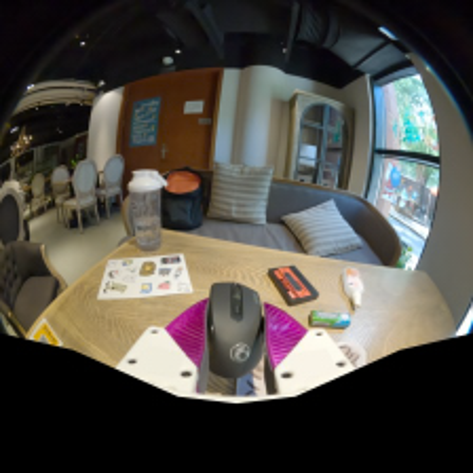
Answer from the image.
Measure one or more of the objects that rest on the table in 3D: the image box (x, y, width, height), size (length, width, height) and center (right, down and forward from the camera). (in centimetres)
- green battery: [308, 310, 43, 19]; [9.1, 2.6, 2.2]; [18.3, 16.5, 30.1] cm

